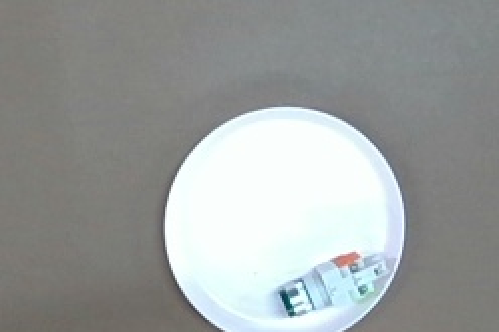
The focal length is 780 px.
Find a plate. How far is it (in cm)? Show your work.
Location: (284, 190)
Opposite edges: (199, 312), (369, 143)
Apparent size = √((369 − 199)² + (312 − 143)²) = 240 px
Real size ≈ 18.5 cm
Depth = focal length × real size ÷ apparent size = 780 × 18.5 ÷ 240 = 60.1 cm
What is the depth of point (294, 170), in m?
0.607
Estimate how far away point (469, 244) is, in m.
0.615
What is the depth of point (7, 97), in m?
0.609
